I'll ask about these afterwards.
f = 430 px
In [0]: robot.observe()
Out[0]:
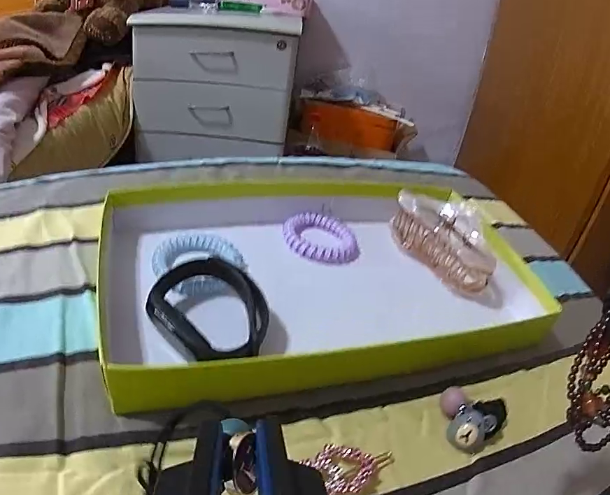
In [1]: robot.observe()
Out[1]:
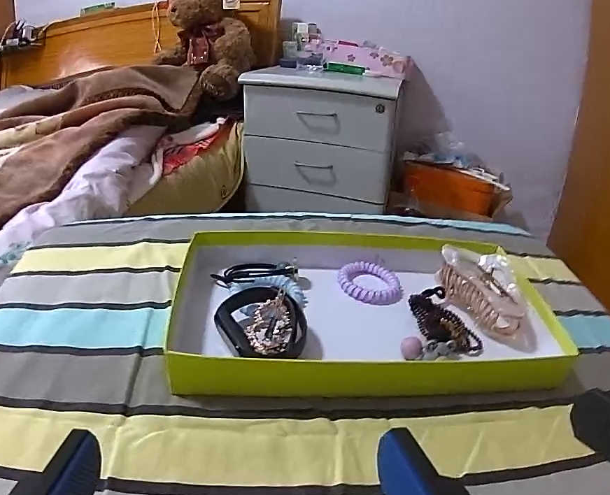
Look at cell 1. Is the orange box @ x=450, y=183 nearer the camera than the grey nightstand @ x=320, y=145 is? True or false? False.
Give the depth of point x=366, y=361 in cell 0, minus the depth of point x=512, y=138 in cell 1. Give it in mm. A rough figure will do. -1148 millimetres.
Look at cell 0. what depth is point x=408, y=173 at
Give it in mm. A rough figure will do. Approx. 453 millimetres.
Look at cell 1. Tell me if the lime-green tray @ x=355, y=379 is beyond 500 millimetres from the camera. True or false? False.
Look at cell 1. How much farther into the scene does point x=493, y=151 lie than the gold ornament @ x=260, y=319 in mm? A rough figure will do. Approx. 1115 millimetres.
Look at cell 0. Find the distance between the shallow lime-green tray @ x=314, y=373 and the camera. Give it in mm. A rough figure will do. Approx. 191 millimetres.
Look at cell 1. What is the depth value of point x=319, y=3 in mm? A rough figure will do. Approx. 1347 millimetres.
